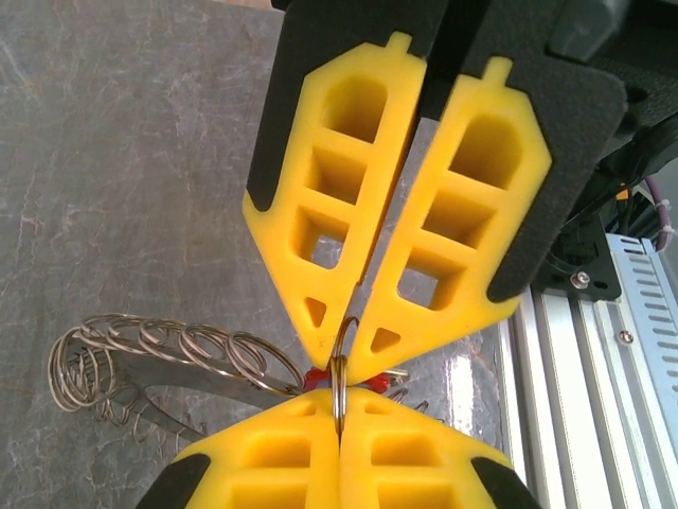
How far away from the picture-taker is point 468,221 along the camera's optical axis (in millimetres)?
81

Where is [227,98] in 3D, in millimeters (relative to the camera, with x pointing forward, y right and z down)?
(416, -107, -158)

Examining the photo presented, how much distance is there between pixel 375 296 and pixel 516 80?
45 mm

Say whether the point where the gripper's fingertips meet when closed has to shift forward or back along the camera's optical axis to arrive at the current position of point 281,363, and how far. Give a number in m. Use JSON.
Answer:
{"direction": "forward", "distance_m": 0.172}

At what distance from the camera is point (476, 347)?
29.4 cm

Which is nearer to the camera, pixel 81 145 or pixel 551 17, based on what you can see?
pixel 551 17

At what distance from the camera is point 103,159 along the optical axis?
35.5 cm

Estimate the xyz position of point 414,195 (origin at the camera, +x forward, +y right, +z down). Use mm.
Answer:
(75, 15, -11)

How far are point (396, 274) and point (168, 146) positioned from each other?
34.8 centimetres

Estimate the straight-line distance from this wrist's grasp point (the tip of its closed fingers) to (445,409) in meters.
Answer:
0.199

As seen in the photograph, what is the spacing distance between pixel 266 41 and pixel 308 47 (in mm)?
461

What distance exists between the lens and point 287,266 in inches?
3.31

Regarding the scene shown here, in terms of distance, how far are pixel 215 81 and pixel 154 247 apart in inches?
8.28

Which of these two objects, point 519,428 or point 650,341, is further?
point 650,341

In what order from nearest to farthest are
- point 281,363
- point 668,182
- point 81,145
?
point 281,363
point 81,145
point 668,182

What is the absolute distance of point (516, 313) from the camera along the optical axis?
1.032 ft

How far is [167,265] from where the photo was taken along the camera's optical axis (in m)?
0.305

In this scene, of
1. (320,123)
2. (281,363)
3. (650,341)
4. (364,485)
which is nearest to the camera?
(364,485)

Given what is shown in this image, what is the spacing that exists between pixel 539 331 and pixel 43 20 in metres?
0.588

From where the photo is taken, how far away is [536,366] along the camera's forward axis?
0.292 meters

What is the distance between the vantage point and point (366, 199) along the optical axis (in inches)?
3.06

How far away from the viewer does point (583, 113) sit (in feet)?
0.221

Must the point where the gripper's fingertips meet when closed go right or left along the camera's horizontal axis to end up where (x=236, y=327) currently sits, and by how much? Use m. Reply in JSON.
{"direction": "left", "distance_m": 0.068}

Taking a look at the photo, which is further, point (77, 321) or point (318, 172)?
point (77, 321)

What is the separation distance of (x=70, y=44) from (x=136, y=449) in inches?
16.78

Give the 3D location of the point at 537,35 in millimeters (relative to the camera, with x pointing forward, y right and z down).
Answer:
(66, 33, -35)

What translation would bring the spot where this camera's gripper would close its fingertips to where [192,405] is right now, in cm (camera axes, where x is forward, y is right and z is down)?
(16.1, -8.8, 5.7)
